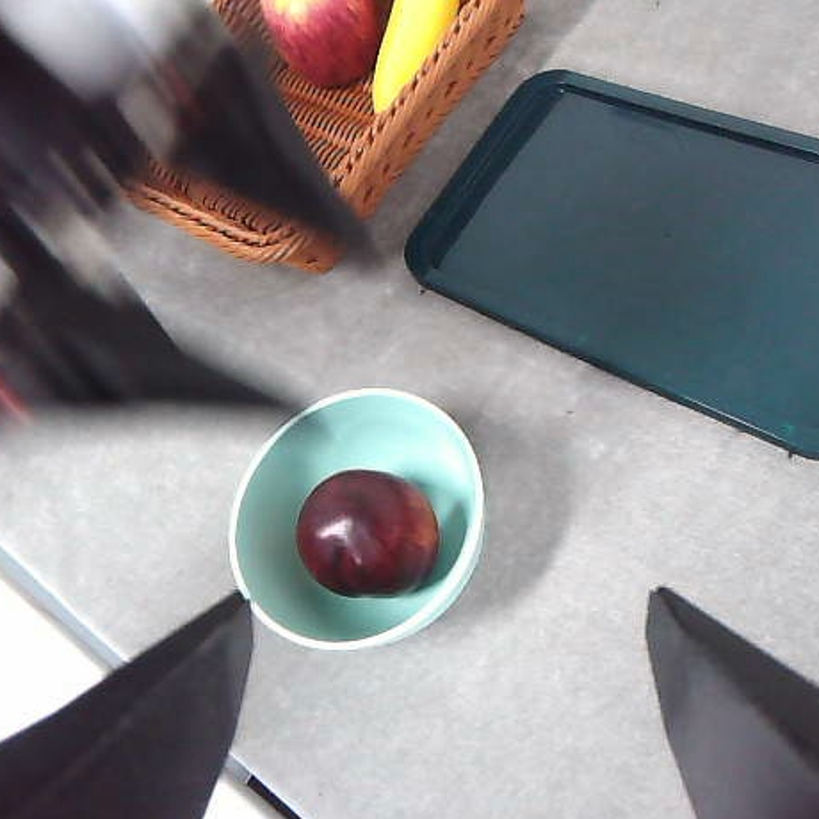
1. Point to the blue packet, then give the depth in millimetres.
I'd need a view that shows the blue packet, and this one doesn't.
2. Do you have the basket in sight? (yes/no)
yes
